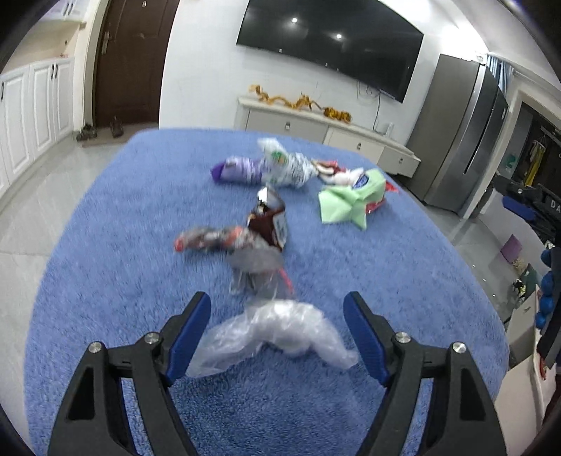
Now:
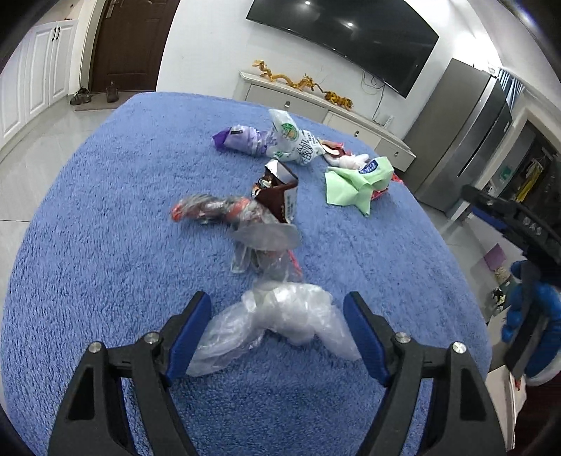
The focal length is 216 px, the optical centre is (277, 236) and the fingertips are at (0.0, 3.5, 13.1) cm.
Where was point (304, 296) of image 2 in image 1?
[300, 309]
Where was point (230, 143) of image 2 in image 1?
[226, 175]
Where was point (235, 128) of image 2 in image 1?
[229, 162]
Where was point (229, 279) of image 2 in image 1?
[228, 300]
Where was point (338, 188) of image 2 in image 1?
[332, 206]
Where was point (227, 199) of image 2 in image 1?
[223, 229]
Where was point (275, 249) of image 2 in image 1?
[265, 270]
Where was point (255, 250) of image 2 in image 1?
[249, 273]
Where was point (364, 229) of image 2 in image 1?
[361, 243]
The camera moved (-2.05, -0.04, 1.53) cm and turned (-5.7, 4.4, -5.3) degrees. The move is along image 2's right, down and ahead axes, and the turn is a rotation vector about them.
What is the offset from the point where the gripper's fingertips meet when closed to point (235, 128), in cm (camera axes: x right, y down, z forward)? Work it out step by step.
Same point in image 1: (229, 162)
Lens distortion: too large to triangulate
Depth by eye ≈ 22.2 cm
Right of the camera ≈ -4.8 cm
Down from the camera ≈ -12.4 cm
Offset = (right, down, depth) - fingertips = (-4.8, -12.4, 22.2) - (0.0, 3.5, 13.1) = (-4.8, -15.9, 9.1) cm
Would the fingertips close on that exact spot? no
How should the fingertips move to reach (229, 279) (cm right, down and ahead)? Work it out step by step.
Same point in image 1: (228, 300)
Lens distortion: too large to triangulate
Depth by eye ≈ 14.2 cm
Right of the camera ≈ -3.3 cm
Down from the camera ≈ 2.9 cm
Offset = (right, down, depth) - fingertips = (-3.3, 2.9, 14.2) - (0.0, 3.5, 13.1) = (-3.3, -0.6, 1.1) cm
Would the fingertips close on that exact spot? maybe
